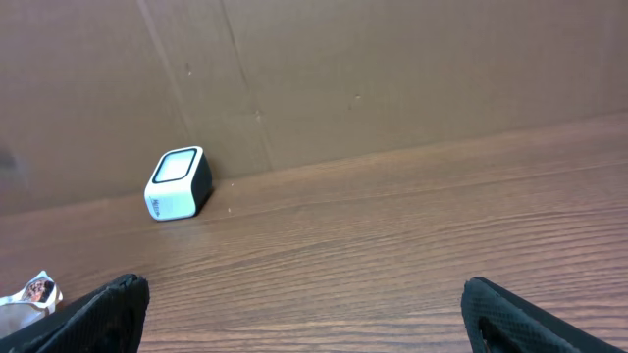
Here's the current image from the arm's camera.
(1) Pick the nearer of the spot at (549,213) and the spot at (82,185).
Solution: the spot at (549,213)
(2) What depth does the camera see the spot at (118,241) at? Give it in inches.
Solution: 21.0 inches
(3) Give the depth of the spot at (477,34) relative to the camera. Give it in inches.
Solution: 20.6 inches
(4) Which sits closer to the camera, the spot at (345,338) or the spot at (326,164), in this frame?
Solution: the spot at (345,338)
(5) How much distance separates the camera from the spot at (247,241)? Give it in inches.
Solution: 17.8 inches
